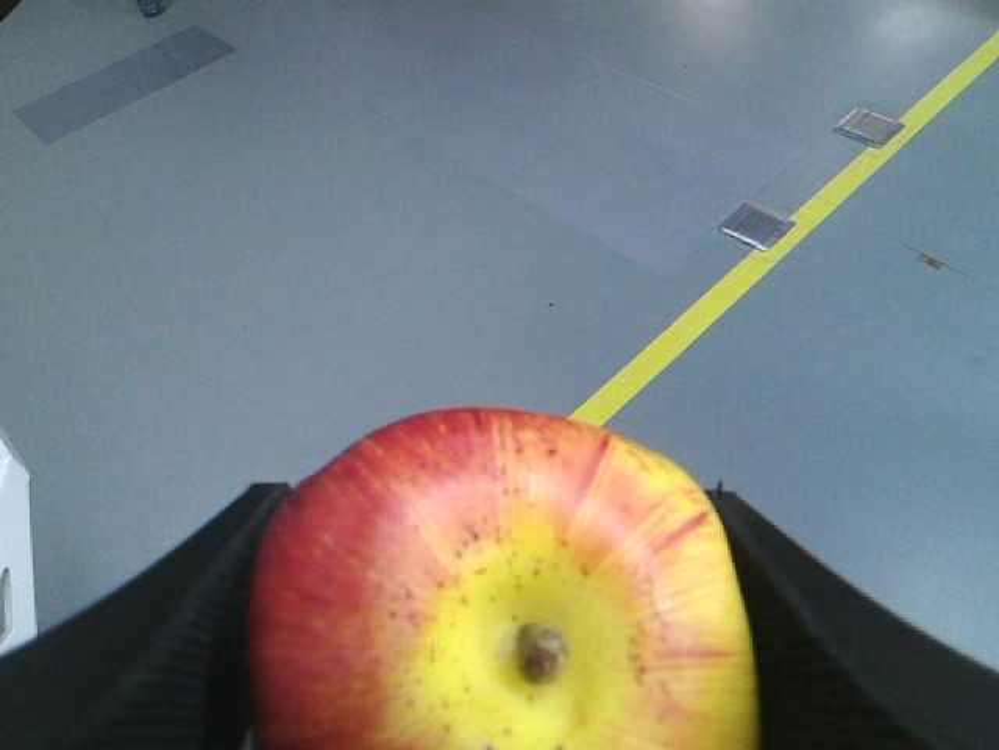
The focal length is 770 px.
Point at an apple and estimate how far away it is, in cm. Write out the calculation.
Location: (494, 578)
Edge pixels: (255, 578), (735, 578)
Apparent span = 735 - 255 = 480 px
Actual span ≈ 6.1 cm
Distance = focal length · actual span / apparent span = 770 · 6.1 / 480 = 9.8 cm
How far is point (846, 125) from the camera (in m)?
1.817
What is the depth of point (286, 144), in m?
1.953
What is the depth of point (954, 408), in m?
1.302
